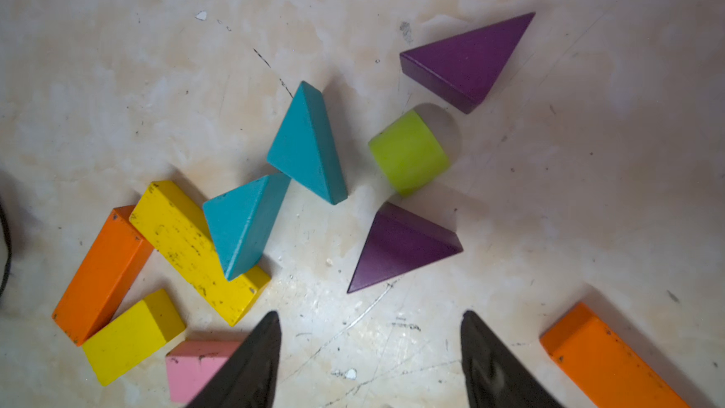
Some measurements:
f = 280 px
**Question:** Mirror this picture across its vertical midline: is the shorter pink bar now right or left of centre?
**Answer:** right

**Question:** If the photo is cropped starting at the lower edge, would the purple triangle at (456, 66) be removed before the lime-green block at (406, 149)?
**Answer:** no

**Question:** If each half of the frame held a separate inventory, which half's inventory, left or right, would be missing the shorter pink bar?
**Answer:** right

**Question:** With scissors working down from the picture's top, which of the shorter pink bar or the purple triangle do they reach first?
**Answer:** the purple triangle

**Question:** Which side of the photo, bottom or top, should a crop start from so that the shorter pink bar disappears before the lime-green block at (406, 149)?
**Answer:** bottom

